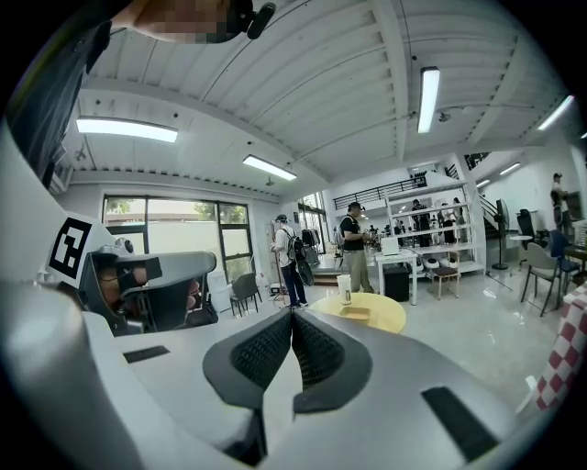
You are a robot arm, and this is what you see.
Operator: So how far away from us is point (302, 279) in this picture?
Robot: About 224 cm.
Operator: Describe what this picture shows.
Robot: A fisheye view past a gripper's dark textured fingers shows a bright white room with a round yellow table, chairs, shelves, large windows and several people standing around.
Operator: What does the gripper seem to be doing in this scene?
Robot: Approaching a round yellow table
Operator: Tell me how far into the scene the container at pixel (357, 312) sits, measured from the camera.
Robot: About 70 cm.
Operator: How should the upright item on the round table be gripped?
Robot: Gently around its sides, keeping it upright
